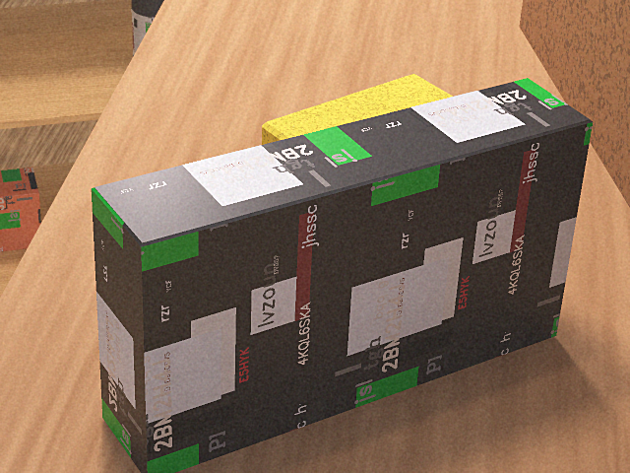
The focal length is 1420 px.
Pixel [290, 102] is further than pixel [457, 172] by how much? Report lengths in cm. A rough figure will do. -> 22 cm
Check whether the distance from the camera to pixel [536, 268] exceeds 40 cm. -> yes
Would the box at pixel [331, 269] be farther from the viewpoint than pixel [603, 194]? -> no
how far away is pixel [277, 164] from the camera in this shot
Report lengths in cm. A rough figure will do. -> 45 cm
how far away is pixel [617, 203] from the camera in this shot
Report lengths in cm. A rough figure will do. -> 62 cm
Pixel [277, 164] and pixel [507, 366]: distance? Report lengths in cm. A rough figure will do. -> 13 cm
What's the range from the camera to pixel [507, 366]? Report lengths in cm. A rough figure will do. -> 52 cm
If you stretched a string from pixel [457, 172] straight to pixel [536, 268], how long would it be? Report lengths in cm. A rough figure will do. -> 7 cm
